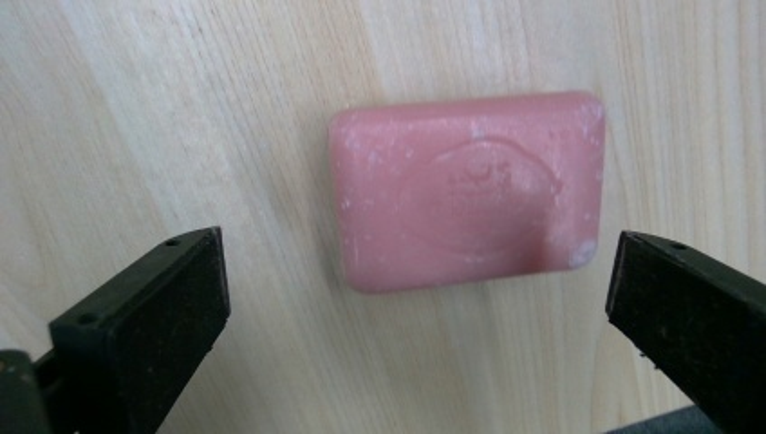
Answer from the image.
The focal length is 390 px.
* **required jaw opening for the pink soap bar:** 0.049 meters.
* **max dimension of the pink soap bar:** 0.073 meters.
